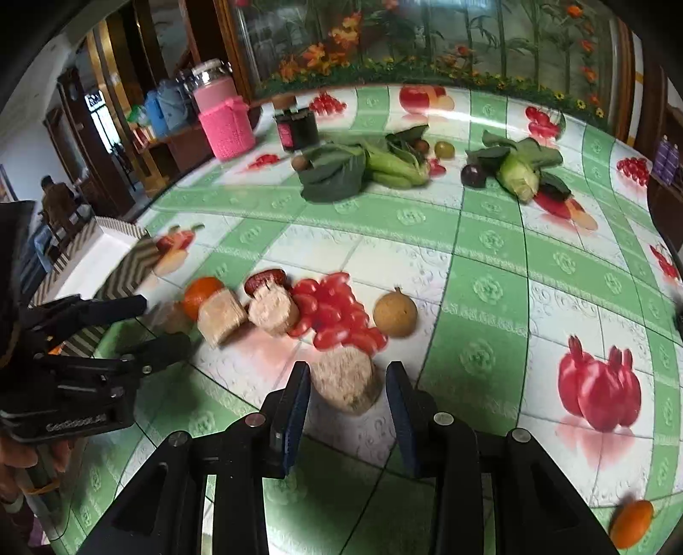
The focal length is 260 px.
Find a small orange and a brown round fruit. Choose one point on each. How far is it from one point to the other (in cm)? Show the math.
Small orange: pixel (202, 287), depth ≈ 15.2 cm
Brown round fruit: pixel (395, 315), depth ≈ 12.8 cm
Difference in the image plane ≈ 11.7 cm
Depth difference = 15.2 - 12.8 = 2.4 cm
Straight-line distance = √(difference in the image plane² + depth difference²) = √(11.7² + 2.4²) = 11.9 cm
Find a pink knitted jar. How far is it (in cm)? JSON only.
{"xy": [226, 126], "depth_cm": 32.3}
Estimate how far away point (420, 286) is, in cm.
16.0
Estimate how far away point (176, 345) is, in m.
0.14
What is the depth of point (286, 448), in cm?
7.0
